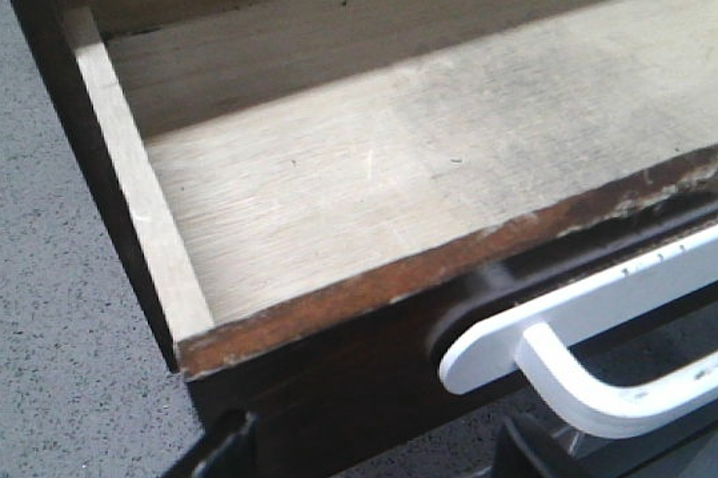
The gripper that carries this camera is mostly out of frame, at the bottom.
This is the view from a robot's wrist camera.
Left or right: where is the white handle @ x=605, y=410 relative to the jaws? Right.
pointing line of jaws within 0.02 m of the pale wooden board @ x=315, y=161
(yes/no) No.
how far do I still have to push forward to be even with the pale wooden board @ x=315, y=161 16.8 cm.
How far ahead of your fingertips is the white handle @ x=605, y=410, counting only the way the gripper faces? 2.8 cm.
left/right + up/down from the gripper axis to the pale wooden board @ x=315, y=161 Left by 2.2 cm; up by 2.0 cm.
